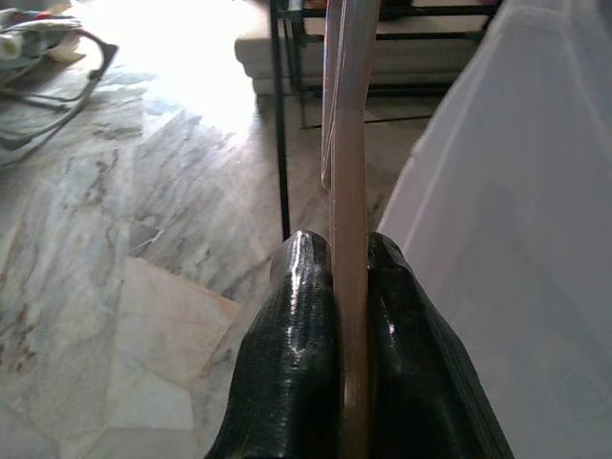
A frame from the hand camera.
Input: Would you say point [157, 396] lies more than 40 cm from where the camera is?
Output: yes
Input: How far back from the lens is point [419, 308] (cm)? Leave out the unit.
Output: 6.2
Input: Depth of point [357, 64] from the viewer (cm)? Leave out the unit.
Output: 8.0
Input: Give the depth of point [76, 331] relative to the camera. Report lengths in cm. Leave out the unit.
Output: 84.4
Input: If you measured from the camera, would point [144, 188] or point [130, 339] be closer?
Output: point [130, 339]
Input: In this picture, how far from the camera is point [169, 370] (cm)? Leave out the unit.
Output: 78.7
